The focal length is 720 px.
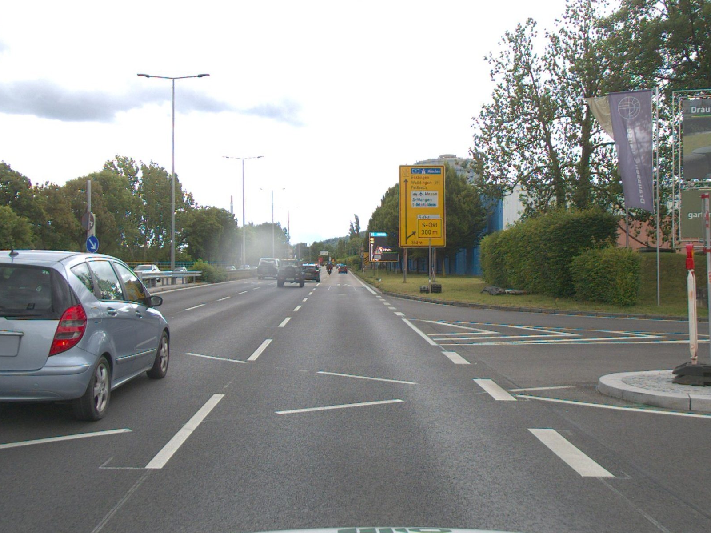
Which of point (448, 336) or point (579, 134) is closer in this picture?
point (448, 336)

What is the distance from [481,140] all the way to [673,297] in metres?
21.4

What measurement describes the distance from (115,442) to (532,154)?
42.5 metres

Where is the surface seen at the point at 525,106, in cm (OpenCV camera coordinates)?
(945, -846, 3985)

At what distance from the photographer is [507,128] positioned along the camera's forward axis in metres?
41.8

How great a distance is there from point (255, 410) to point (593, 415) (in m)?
3.65

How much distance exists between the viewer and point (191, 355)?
1188 centimetres

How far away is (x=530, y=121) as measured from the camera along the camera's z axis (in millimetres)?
38629

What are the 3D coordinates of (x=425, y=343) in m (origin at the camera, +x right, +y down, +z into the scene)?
(1.40, 1.45, 14.23)

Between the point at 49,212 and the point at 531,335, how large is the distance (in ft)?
243

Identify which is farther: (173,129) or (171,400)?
(173,129)

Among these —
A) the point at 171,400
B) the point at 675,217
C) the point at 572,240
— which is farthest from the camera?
the point at 572,240

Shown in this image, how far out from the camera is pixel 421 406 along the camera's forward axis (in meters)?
8.07

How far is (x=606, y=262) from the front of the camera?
2448 centimetres

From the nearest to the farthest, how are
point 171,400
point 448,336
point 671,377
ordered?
point 171,400 → point 671,377 → point 448,336

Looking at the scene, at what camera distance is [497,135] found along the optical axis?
41.7m

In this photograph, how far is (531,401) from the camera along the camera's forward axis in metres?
8.49

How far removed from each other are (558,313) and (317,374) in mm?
15042

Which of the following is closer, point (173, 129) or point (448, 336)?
point (448, 336)

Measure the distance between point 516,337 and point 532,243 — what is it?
16400 millimetres

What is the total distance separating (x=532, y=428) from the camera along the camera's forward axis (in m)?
7.14

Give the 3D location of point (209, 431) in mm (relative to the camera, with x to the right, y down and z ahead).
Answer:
(-1391, 1504, 6862)

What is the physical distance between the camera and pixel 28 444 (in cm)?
613
